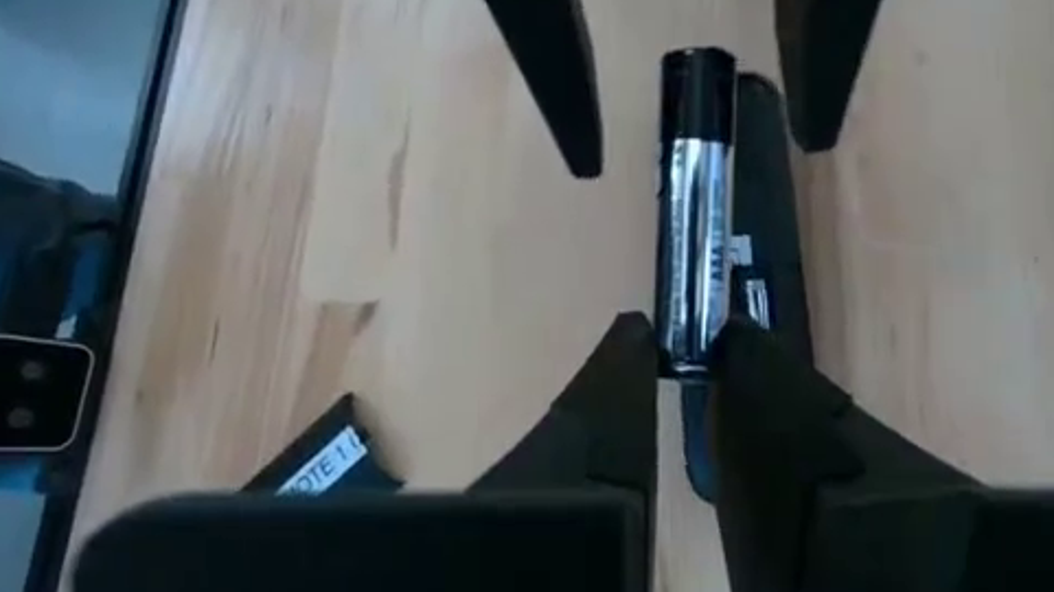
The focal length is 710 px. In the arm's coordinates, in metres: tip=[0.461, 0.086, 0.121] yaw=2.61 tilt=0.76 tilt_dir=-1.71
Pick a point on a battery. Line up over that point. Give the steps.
Battery: pixel (684, 308)
Where the gripper would land: (686, 348)
Gap right in the picture ≈ 0.004 m
Gap up in the picture ≈ 0.003 m
Picture right, in the arm's axes = (cos(yaw), sin(yaw)) = (cos(2.61), sin(2.61)) = (-0.862, 0.507)
Picture up, in the arm's axes = (-sin(yaw), cos(yaw)) = (-0.507, -0.862)
Move = gap right × picture right + gap up × picture up = 0.004 × (-0.862, 0.507) + 0.003 × (-0.507, -0.862) = (-0.005, -0.001) m
Target = tip + move = (0.461, 0.086) + (-0.005, -0.001) = (0.456, 0.085) m
Length of the move = √((-0.005)² + (-0.001)²) = 0.005 m
Lined up before the move (within 0.02 m)? 0.005 < 0.02, so yes
